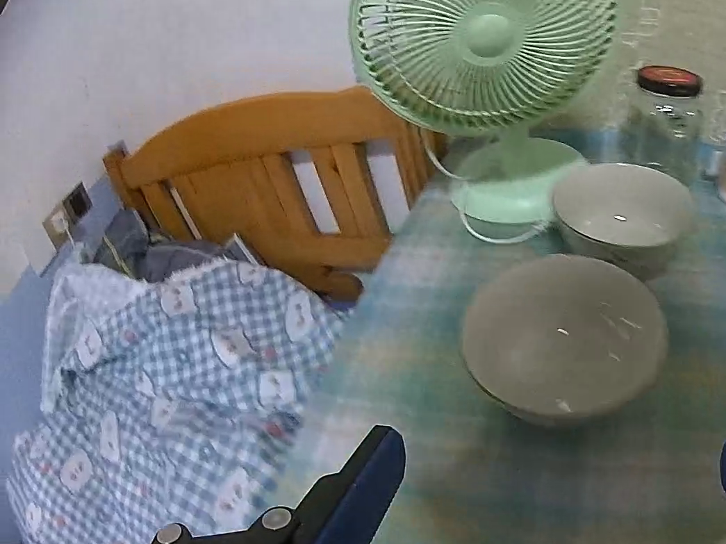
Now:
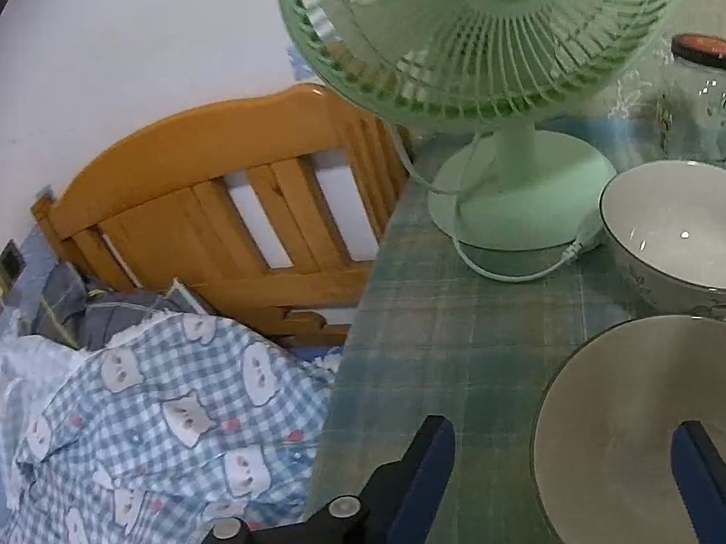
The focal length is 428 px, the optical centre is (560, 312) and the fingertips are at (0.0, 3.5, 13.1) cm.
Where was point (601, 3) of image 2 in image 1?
[551, 58]
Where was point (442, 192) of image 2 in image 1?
[457, 178]
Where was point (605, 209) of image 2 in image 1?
[557, 193]
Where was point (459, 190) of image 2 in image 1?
[471, 178]
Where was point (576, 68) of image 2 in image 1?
[537, 98]
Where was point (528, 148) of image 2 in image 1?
[522, 150]
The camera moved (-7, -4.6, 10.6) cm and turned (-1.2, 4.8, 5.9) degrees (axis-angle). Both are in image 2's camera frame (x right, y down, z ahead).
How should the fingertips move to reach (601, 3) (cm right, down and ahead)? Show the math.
In image 1: (551, 58)
Lens distortion: too large to triangulate
Estimated depth ≈ 16.4 cm
Right of the camera ≈ 2.0 cm
Down from the camera ≈ -14.7 cm
Offset = (right, down, depth) − fingertips = (2.0, -14.7, 16.4) − (0.0, 3.5, 13.1) = (2.0, -18.2, 3.3) cm
Is that point where the fingertips would close? no
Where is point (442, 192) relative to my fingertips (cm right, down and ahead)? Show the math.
In image 1: (457, 178)
Lens distortion: small
With the camera's turn undone = (457, 178) rotated by (1.2, -4.8, -5.9) degrees = (403, 178)
Disparity in x = 403 − 442 = -39 px
Pixels from centre = 403 − 560 = -157 px
Depth = (focal length × move right − pixels from centre × move ahead) / disparity = (428 × (-7) − (-157) × 10.6) / (-39) = (-2996 − (-1664.2)) / (-39) = -1331.8 / (-39) = 34.1 cm
Right of the camera ≈ -9.9 cm
Down from the camera ≈ -10.1 cm
Offset = (right, down, depth) − fingertips = (-9.9, -10.1, 34.1) − (0.0, 3.5, 13.1) = (-9.9, -13.6, 21.0) cm
Is that point where the fingertips would close? no
